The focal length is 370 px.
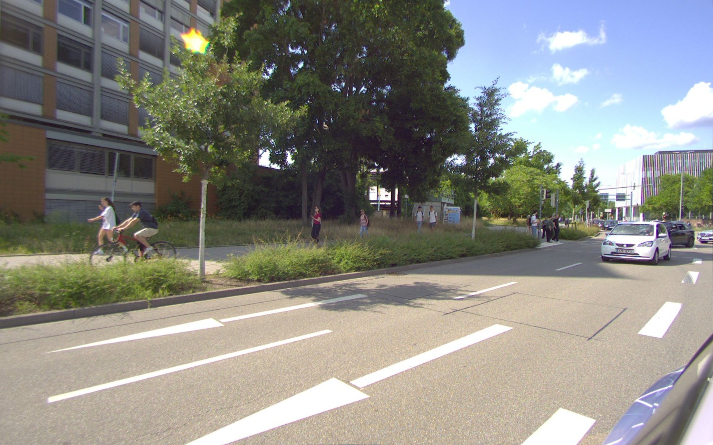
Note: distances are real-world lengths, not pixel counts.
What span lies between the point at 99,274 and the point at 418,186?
64.9 feet

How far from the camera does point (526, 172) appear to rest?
4859cm

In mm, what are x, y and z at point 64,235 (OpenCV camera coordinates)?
(-9647, 562, 12357)

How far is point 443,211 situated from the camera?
30608 millimetres

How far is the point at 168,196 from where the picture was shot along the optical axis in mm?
23686

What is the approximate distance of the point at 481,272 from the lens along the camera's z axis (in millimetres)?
10313

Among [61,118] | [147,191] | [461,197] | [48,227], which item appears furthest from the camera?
[461,197]

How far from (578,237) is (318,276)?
24.7m

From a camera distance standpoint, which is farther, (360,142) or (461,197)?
(461,197)

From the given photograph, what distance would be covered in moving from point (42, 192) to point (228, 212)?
425 inches

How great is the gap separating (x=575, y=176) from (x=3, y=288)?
111 ft

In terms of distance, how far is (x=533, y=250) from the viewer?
17.7 metres

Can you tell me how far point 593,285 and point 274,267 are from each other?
7259 mm

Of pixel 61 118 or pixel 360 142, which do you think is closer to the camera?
pixel 360 142

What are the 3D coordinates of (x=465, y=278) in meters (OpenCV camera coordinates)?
(2.89, 1.47, 9.35)

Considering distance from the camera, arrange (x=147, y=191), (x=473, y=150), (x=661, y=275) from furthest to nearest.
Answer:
(x=147, y=191), (x=473, y=150), (x=661, y=275)

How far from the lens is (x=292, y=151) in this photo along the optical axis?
18.7 metres

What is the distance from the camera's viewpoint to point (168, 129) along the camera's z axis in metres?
6.50

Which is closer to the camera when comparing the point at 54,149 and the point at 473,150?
the point at 473,150

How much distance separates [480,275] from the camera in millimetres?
9768

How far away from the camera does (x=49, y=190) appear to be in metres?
18.3

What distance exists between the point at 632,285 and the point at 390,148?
1267 cm

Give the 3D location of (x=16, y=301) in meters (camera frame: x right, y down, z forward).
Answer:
(-5.41, 1.29, 5.94)
